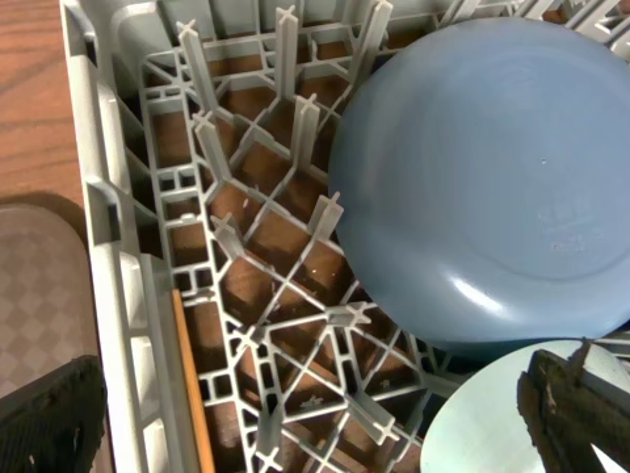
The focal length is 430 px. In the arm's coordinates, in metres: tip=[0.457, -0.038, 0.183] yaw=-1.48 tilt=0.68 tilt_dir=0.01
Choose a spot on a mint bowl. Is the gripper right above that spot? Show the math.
Mint bowl: at (507, 421)
Going straight down, the gripper lands at: (289, 361)
Offset right in the picture: about 0.092 m
Offset up in the picture: about -0.022 m
Picture right, in the arm's axes = (cos(yaw), sin(yaw)) = (cos(-1.48), sin(-1.48)) = (0.091, -0.996)
Picture up, in the arm's axes = (-sin(yaw), cos(yaw)) = (0.996, 0.091)
Move = offset right * picture right + offset up * picture up = 0.092 * (0.091, -0.996) + (-0.022) * (0.996, 0.091) = (-0.014, -0.094) m
New position = tip + move = (0.457, -0.038) + (-0.014, -0.094) = (0.443, -0.132) m
Length of the move = sqrt((-0.014)^2 + (-0.094)^2) = 0.095 m
Lined up (within 0.02 m)? 0.095 >= 0.02, so no
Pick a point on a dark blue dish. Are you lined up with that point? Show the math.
Dark blue dish: at (507, 171)
Going straight down, the gripper lands at: (289, 361)
Offset right in the picture: about 0.101 m
Offset up in the picture: about 0.090 m
Picture right, in the arm's axes = (cos(yaw), sin(yaw)) = (cos(-1.48), sin(-1.48)) = (0.091, -0.996)
Picture up, in the arm's axes = (-sin(yaw), cos(yaw)) = (0.996, 0.091)
Move = offset right * picture right + offset up * picture up = 0.101 * (0.091, -0.996) + 0.090 * (0.996, 0.091) = (0.099, -0.092) m
New position = tip + move = (0.457, -0.038) + (0.099, -0.092) = (0.556, -0.130) m
Length of the move = sqrt(0.099^2 + (-0.092)^2) = 0.135 m
Lined up (within 0.02 m)? 0.135 >= 0.02, so no
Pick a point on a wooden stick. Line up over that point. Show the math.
Wooden stick: at (192, 381)
Going straight down, the gripper lands at: (289, 361)
Offset right in the picture: about -0.057 m
Offset up in the picture: about -0.012 m
Picture right, in the arm's axes = (cos(yaw), sin(yaw)) = (cos(-1.48), sin(-1.48)) = (0.091, -0.996)
Picture up, in the arm's axes = (-sin(yaw), cos(yaw)) = (0.996, 0.091)
Move = offset right * picture right + offset up * picture up = -0.057 * (0.091, -0.996) + (-0.012) * (0.996, 0.091) = (-0.017, 0.056) m
New position = tip + move = (0.457, -0.038) + (-0.017, 0.056) = (0.440, 0.018) m
Length of the move = sqrt((-0.017)^2 + 0.056^2) = 0.059 m
Lined up to begin with (within 0.02 m)? 0.059 >= 0.02, so no
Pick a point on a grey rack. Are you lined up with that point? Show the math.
Grey rack: at (100, 197)
Going straight down, the gripper lands at: (289, 361)
Offset right in the picture: about -0.091 m
Offset up in the picture: about 0.076 m
Picture right, in the arm's axes = (cos(yaw), sin(yaw)) = (cos(-1.48), sin(-1.48)) = (0.091, -0.996)
Picture up, in the arm's axes = (-sin(yaw), cos(yaw)) = (0.996, 0.091)
Move = offset right * picture right + offset up * picture up = -0.091 * (0.091, -0.996) + 0.076 * (0.996, 0.091) = (0.067, 0.098) m
New position = tip + move = (0.457, -0.038) + (0.067, 0.098) = (0.524, 0.060) m
Length of the move = sqrt(0.067^2 + 0.098^2) = 0.119 m
Lined up (within 0.02 m)? 0.119 >= 0.02, so no
